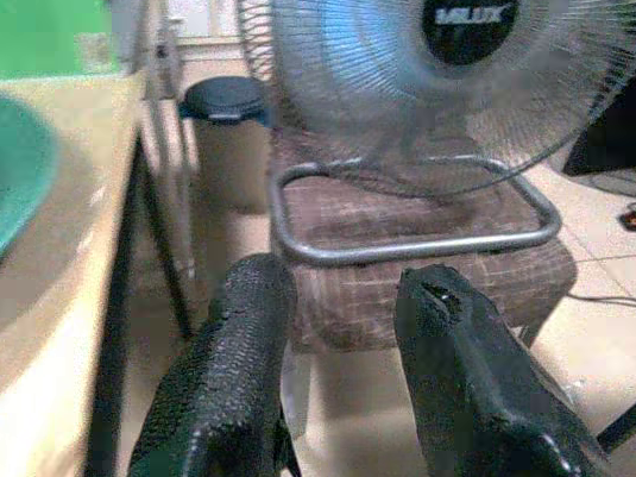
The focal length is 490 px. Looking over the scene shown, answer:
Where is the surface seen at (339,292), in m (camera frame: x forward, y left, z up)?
(0.571, -0.025, -0.063)

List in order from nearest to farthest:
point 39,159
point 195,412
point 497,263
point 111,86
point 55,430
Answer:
point 195,412 → point 55,430 → point 39,159 → point 111,86 → point 497,263

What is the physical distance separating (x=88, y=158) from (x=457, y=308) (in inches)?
8.70

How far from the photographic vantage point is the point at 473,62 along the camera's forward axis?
1.564 feet

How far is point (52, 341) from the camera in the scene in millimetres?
148

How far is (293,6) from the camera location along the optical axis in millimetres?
469

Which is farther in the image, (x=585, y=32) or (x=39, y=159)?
(x=585, y=32)

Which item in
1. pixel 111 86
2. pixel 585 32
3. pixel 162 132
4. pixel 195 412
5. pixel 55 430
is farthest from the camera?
pixel 162 132

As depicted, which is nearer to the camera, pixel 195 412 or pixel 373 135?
pixel 195 412

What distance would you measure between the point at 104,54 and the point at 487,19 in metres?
0.34

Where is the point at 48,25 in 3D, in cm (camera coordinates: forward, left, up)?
(31.0, 17.6, 13.9)

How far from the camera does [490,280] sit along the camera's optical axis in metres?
0.60

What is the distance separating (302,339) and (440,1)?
0.41m

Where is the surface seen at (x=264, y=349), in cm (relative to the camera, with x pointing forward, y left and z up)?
(6.8, 0.8, -1.6)

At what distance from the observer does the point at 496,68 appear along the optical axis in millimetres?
482

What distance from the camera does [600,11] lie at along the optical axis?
474 millimetres

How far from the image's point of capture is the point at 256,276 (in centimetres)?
8.4

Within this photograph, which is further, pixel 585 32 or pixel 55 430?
pixel 585 32

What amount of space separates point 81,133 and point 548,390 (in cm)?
26.5

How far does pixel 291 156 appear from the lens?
729 mm

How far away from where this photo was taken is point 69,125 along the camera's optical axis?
26.7 cm

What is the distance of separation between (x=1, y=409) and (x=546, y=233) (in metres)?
0.63

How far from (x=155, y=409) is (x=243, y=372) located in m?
0.01
